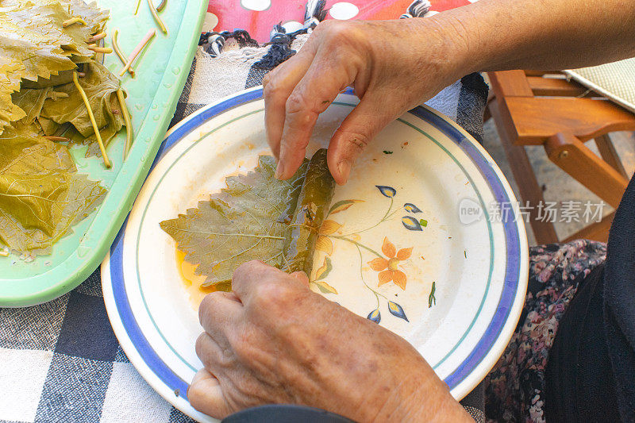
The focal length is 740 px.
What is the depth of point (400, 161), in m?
0.43
